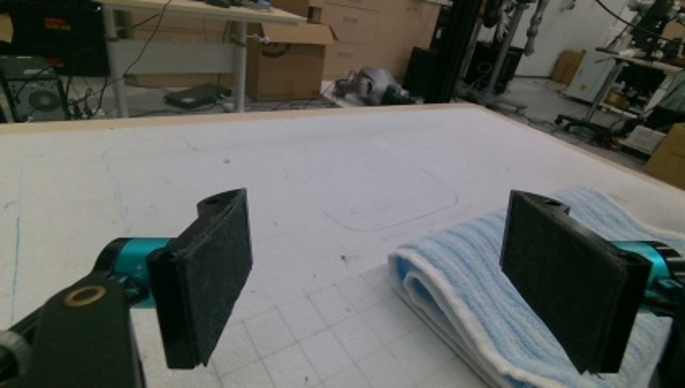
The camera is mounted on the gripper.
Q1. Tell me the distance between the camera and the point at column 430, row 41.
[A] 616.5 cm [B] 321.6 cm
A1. B

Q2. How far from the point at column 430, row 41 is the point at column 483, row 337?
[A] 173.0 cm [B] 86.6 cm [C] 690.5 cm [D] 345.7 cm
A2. D

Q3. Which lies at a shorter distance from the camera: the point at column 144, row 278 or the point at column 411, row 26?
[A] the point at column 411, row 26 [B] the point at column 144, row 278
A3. B

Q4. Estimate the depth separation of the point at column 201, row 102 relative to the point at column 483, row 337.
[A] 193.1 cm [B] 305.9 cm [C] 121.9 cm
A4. A

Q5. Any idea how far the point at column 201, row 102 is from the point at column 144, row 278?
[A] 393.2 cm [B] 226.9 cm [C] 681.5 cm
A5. B

